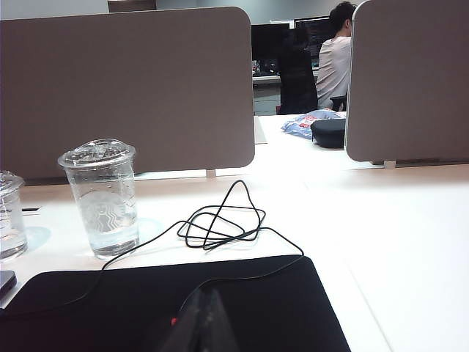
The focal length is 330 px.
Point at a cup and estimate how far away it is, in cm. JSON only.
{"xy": [98, 169], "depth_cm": 41.7}
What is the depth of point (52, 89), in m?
0.679
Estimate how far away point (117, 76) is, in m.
0.669
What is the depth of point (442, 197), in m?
0.601
